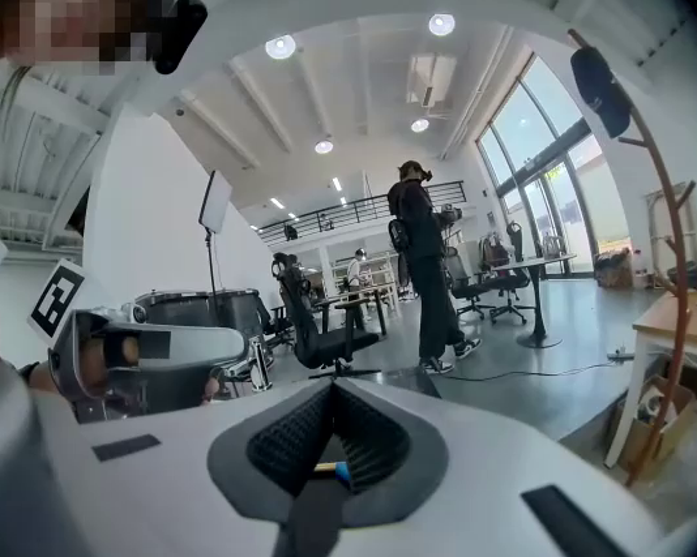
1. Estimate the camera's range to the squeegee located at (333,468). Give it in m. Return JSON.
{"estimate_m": 0.21}
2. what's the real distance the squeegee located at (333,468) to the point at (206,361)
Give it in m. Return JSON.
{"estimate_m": 0.25}
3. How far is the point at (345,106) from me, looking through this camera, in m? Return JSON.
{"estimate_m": 4.66}
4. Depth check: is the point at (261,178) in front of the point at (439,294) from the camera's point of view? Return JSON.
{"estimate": false}
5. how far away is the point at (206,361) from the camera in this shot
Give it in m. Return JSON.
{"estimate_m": 0.11}
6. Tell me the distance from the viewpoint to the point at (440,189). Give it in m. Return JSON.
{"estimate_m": 6.07}
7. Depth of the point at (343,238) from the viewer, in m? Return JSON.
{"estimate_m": 6.58}
